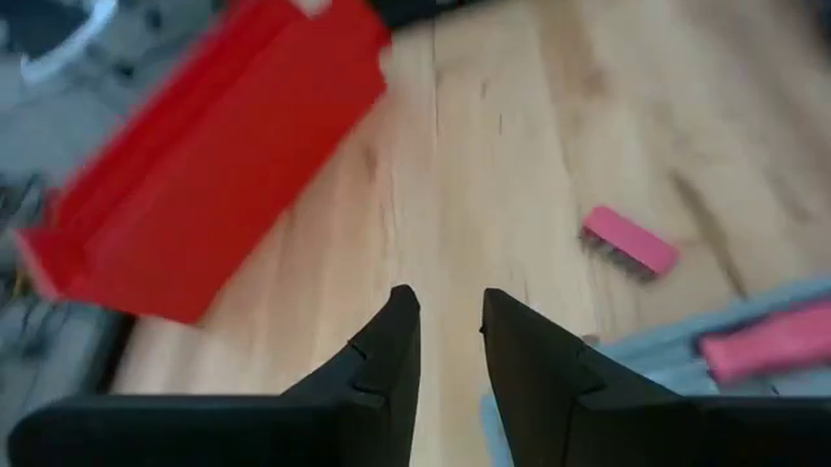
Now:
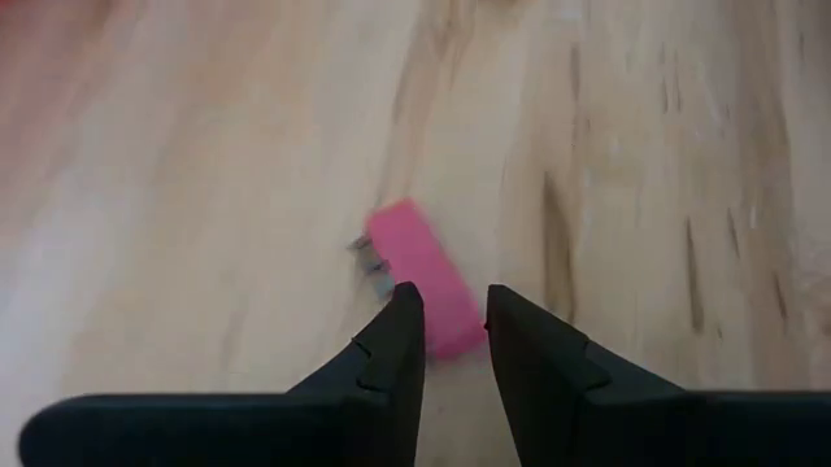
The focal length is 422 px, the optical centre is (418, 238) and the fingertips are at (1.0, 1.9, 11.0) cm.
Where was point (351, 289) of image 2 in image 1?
[585, 260]
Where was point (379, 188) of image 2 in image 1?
[577, 203]
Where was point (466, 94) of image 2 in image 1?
[602, 148]
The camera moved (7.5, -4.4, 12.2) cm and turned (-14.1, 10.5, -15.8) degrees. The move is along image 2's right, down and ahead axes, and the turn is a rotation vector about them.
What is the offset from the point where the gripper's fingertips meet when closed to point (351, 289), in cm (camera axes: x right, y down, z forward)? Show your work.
In image 1: (585, 260)
Lens distortion: small
With the camera's turn undone = (585, 260) rotated by (14.1, -10.5, 15.8) degrees = (504, 190)
Parallax in x = 504 − 351 = 153 px
Pixels from centre = 504 − 418 = 86 px
Depth = (focal length × move right − pixels from centre × move ahead) ÷ parallax = (422 × 7.5 − 86 × 12.2) ÷ 153 = (3165 − 1049.2) ÷ 153 = 2115.8 ÷ 153 = 13.8 cm
Right of the camera = (x − centre x) × depth ÷ focal length = (351 − 418) × 13.8 ÷ 422 = -2.2 cm
Down from the camera = (y − centre y) × depth ÷ focal length = (289 − 238) × 13.8 ÷ 422 = 1.7 cm
Offset = (right, down, depth) − fingertips = (-2.2, 1.7, 13.8) − (1.0, 1.9, 11.0) = (-3.2, -0.2, 2.8) cm
Is that point where the fingertips would close? no
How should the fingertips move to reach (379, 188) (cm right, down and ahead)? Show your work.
In image 1: (577, 203)
Lens distortion: small
With the camera's turn undone = (577, 203) rotated by (14.1, -10.5, 15.8) degrees = (516, 135)
Parallax in x = 516 − 379 = 137 px
Pixels from centre = 516 − 418 = 98 px
Depth = (focal length × move right − pixels from centre × move ahead) ÷ parallax = (422 × 7.5 − 98 × 12.2) ÷ 137 = (3165 − 1195.6) ÷ 137 = 1969.4 ÷ 137 = 14.4 cm
Right of the camera = (x − centre x) × depth ÷ focal length = (379 − 418) × 14.4 ÷ 422 = -1.3 cm
Down from the camera = (y − centre y) × depth ÷ focal length = (188 − 238) × 14.4 ÷ 422 = -1.7 cm
Offset = (right, down, depth) − fingertips = (-1.3, -1.7, 14.4) − (1.0, 1.9, 11.0) = (-2.3, -3.6, 3.4) cm
Is that point where the fingertips would close? no
